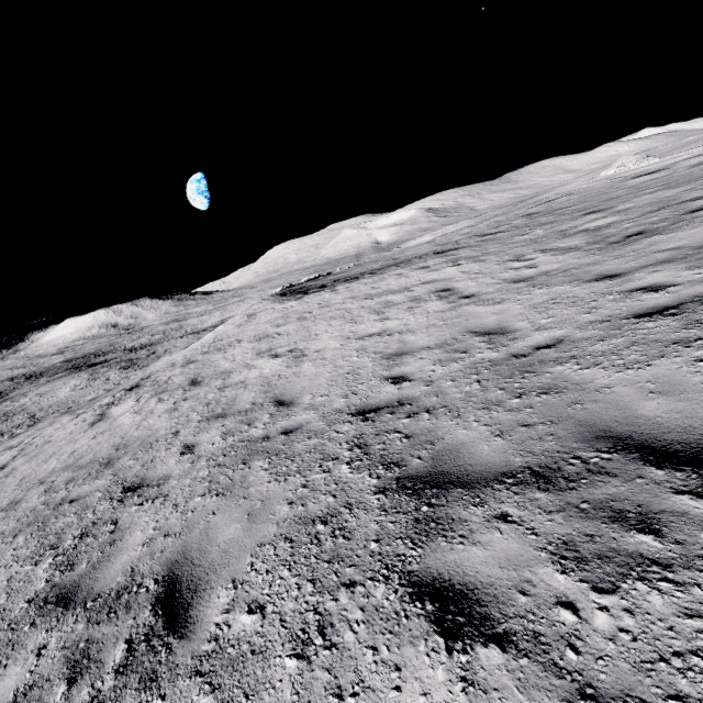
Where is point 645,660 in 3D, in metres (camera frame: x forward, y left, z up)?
(1.53, -1.28, -1.35)

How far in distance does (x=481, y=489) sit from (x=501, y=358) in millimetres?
2918

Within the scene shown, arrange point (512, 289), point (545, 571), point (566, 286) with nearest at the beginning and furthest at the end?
1. point (545, 571)
2. point (566, 286)
3. point (512, 289)

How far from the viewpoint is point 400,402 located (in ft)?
16.9

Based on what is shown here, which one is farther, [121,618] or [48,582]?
[48,582]

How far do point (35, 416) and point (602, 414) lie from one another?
180ft

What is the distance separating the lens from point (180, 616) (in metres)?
2.80

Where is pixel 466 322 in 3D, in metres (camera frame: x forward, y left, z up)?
(7.36, -2.40, 0.61)

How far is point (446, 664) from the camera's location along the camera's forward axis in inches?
70.5

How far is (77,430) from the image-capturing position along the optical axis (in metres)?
12.4

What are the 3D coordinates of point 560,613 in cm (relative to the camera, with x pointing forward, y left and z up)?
(182, -108, -136)

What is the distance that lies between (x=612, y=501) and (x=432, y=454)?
156 cm

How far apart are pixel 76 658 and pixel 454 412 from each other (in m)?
4.13

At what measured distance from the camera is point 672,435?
2.67m

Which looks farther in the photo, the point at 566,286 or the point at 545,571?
the point at 566,286

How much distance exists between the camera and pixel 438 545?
2500 millimetres

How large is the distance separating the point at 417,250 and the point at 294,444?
74.1ft

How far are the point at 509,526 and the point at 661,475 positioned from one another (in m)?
1.08

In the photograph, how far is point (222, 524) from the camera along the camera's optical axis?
12.4ft

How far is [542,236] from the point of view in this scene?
11812 millimetres

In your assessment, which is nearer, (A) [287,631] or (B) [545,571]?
(B) [545,571]

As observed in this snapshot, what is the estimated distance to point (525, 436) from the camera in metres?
3.32

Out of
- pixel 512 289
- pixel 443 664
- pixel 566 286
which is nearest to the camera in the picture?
pixel 443 664
